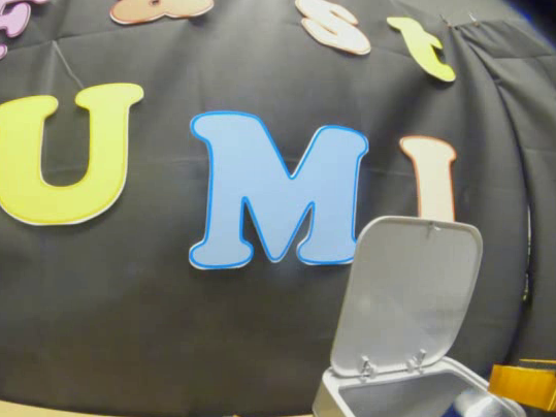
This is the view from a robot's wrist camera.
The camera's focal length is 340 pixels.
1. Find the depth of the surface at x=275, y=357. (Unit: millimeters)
585mm
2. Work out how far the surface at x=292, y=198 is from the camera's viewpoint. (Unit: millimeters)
624mm
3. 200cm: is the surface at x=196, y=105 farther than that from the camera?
no
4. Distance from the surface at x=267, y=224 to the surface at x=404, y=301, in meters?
0.310m
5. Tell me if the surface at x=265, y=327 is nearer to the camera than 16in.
no
